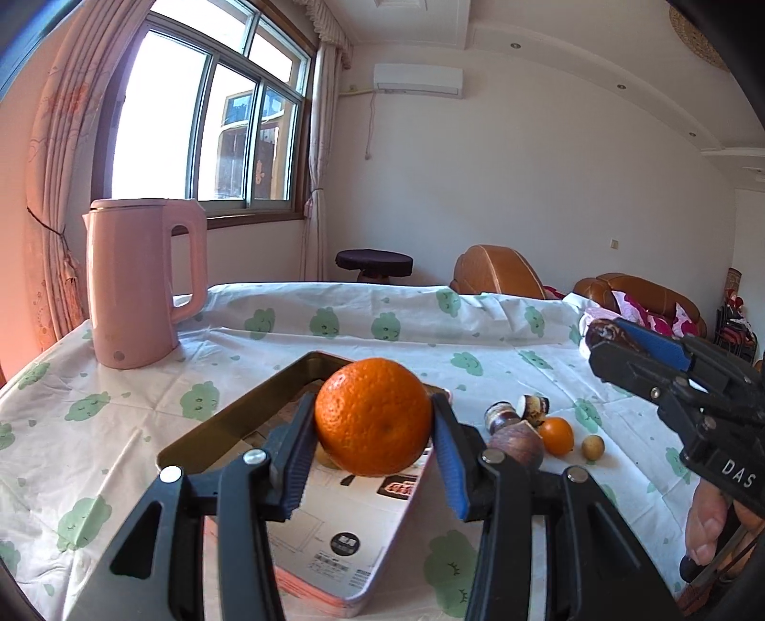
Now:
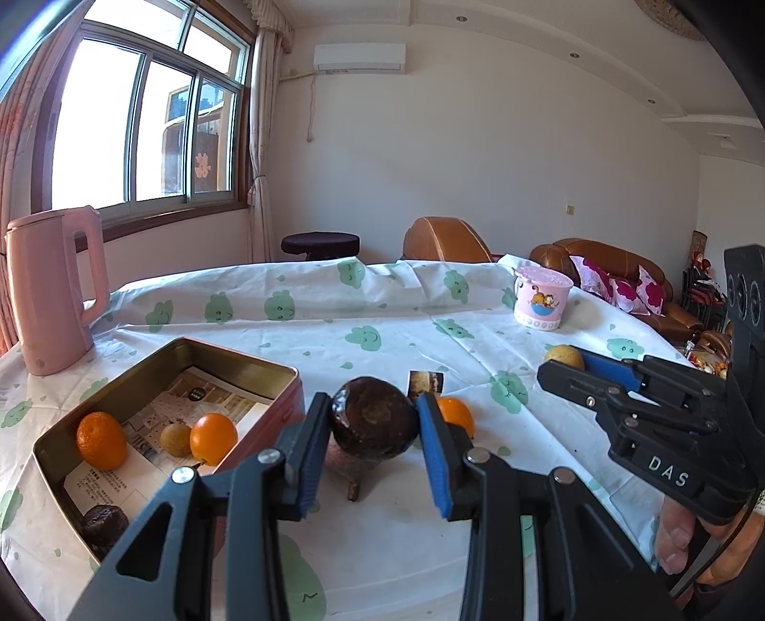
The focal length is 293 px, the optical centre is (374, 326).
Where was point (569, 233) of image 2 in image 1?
[611, 268]
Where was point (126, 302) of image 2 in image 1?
[220, 304]
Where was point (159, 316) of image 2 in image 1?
[260, 323]
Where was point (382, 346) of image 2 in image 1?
[484, 371]
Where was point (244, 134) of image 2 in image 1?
[304, 146]
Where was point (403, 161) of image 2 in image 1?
[458, 186]
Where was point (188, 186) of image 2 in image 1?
[248, 192]
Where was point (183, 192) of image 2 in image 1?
[243, 197]
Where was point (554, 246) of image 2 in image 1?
[598, 280]
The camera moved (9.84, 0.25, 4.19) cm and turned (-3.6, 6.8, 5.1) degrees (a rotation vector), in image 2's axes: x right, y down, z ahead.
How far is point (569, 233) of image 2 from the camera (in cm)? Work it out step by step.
Match in image 1: (611, 268)
Lens distortion: too large to triangulate
Depth by eye ~ 233.0 cm
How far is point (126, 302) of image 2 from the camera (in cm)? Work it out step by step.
Match in image 1: (220, 304)
Lens distortion: too large to triangulate
Depth by eye ~ 33.4 cm
